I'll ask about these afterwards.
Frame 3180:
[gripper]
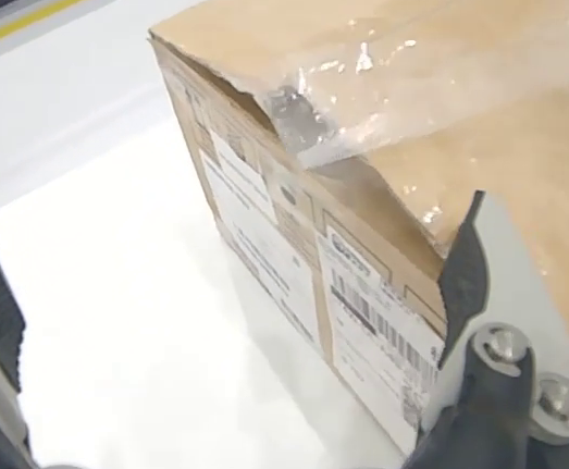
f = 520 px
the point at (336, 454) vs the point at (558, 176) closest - the point at (558, 176)
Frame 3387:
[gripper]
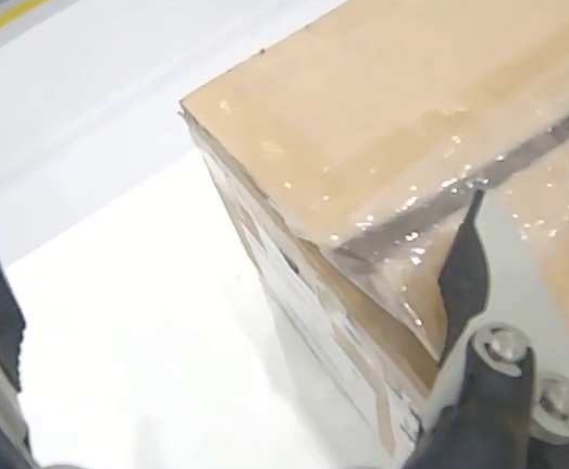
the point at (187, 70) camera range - 151 centimeters
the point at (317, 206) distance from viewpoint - 17 centimeters
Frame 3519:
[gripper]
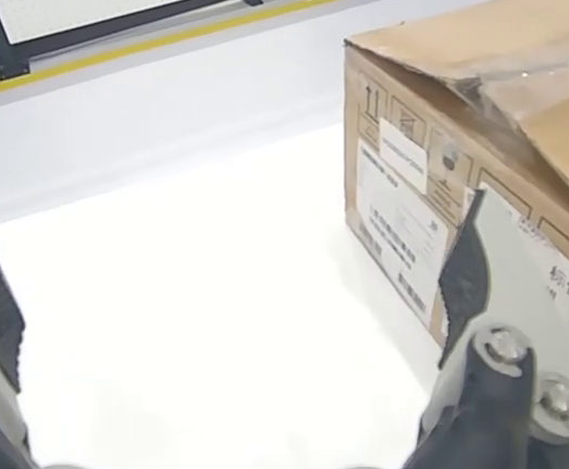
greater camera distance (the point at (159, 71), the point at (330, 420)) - the point at (159, 71)
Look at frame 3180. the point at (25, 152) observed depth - 147 centimeters
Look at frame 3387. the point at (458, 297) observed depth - 11 centimeters
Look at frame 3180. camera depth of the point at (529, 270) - 10 centimeters
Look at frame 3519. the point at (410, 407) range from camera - 34 centimeters
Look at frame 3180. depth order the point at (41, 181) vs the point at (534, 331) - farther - the point at (41, 181)
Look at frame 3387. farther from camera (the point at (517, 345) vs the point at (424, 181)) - the point at (424, 181)
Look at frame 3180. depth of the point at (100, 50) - 177 centimeters
